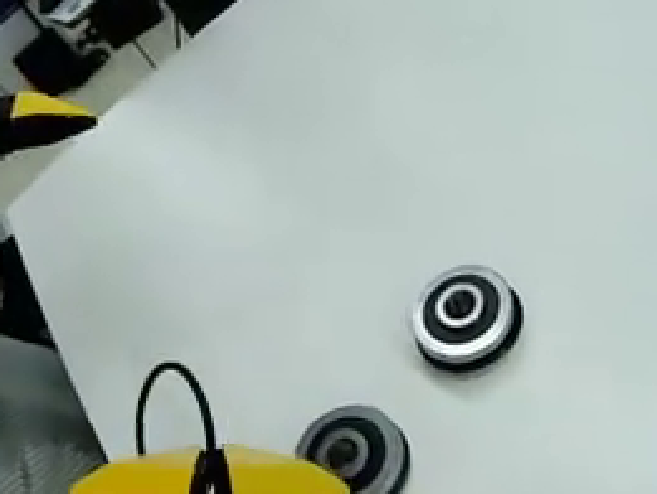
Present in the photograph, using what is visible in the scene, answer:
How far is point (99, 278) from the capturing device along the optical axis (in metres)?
0.36

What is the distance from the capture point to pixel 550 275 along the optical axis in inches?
8.60

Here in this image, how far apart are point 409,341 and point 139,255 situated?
213 millimetres

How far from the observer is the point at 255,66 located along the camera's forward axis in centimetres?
47.3

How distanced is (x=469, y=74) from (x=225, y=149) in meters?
0.19

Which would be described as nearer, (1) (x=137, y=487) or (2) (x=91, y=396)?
(1) (x=137, y=487)

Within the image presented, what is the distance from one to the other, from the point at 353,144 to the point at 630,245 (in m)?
0.19

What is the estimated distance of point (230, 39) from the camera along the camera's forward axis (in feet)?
1.81

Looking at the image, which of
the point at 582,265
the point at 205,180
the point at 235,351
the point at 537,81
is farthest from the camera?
the point at 205,180

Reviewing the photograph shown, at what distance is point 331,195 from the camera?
31.3cm

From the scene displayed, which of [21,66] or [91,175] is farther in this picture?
[21,66]

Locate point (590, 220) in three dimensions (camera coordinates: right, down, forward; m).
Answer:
(0.122, -0.009, 0.225)

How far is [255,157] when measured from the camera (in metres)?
0.37

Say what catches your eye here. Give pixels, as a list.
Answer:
- ring [174,371]

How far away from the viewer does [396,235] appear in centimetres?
27.2

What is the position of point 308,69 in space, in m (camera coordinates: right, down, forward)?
(-0.013, -0.146, 0.425)

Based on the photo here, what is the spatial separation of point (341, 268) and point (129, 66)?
3.19 m

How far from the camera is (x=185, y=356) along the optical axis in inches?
10.90
